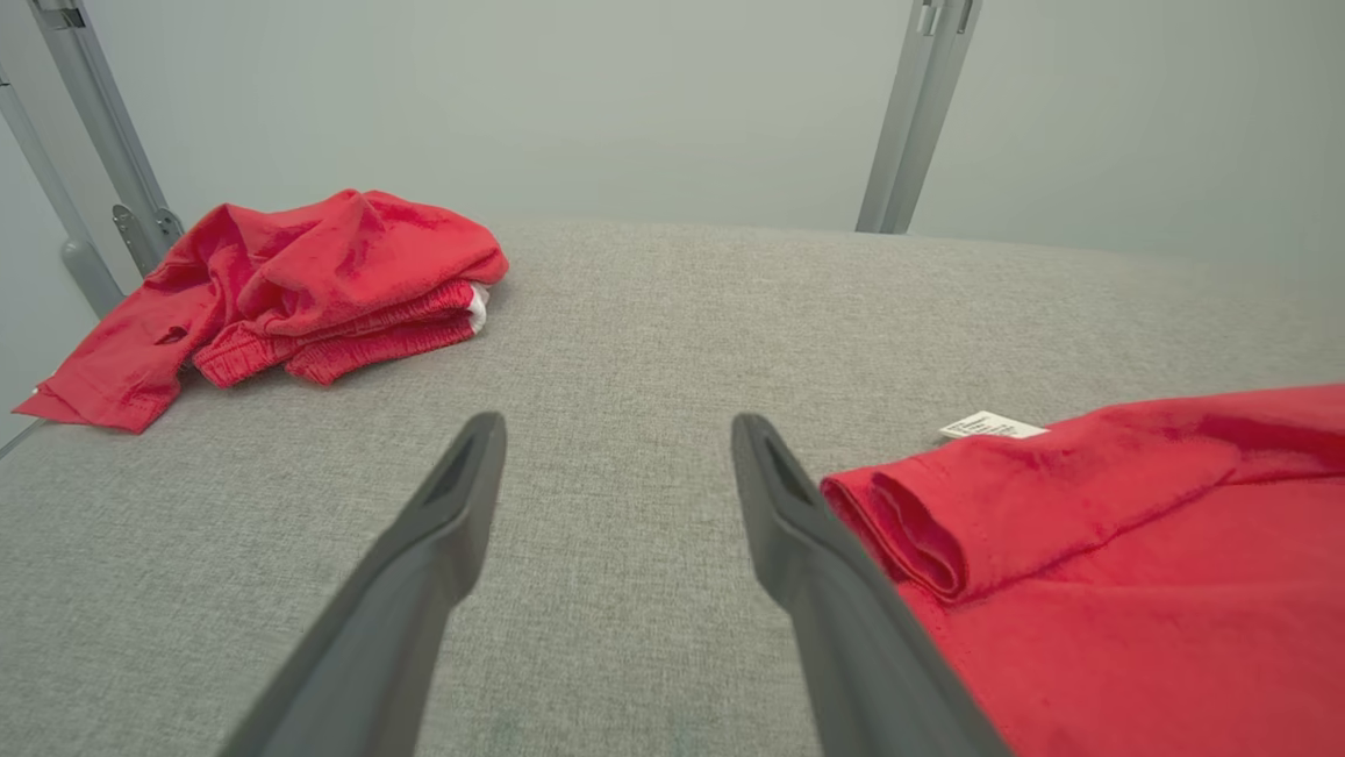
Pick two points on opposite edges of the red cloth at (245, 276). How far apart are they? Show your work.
Actual size ≈ 7.6 cm
Opposite edges: (227, 205), (269, 367)
Size in pixels = √((269 - 227)² + (367 - 205)²) = 167 px
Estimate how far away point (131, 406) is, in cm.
24.7
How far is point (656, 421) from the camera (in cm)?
23.3
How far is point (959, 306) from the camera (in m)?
0.297
